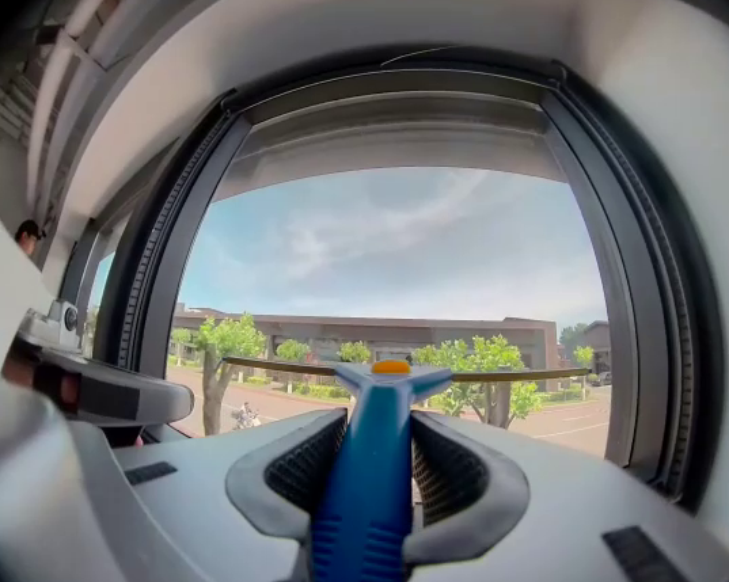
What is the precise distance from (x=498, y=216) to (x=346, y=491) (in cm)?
50.5

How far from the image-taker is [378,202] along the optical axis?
0.451 m

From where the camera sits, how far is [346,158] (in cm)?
49.4

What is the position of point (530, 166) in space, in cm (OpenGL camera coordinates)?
(38.4, 31.2, -36.7)

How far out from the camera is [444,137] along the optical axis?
44.4cm

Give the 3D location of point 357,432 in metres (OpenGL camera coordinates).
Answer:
(-0.004, -0.061, -0.077)

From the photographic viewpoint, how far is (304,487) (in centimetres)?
5.7

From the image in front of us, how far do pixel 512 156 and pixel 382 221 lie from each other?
367mm

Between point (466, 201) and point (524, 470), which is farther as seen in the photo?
point (466, 201)

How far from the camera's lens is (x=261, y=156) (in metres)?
0.546

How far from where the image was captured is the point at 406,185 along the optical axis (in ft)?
1.456

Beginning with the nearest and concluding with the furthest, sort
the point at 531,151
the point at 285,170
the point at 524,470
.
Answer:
1. the point at 524,470
2. the point at 531,151
3. the point at 285,170

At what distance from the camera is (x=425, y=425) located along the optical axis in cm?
7.4

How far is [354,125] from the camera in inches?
19.19

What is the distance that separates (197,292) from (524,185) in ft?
2.830

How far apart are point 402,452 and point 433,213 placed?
438 mm

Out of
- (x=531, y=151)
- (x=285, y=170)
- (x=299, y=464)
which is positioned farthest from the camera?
(x=285, y=170)

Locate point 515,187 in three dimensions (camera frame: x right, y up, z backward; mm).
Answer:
(334, 244, -376)

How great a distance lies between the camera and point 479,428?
6.5cm

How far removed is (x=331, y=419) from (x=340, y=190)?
0.500m

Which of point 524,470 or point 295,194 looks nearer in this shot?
point 524,470

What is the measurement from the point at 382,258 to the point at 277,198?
0.326 meters

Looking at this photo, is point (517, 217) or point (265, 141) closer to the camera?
point (517, 217)
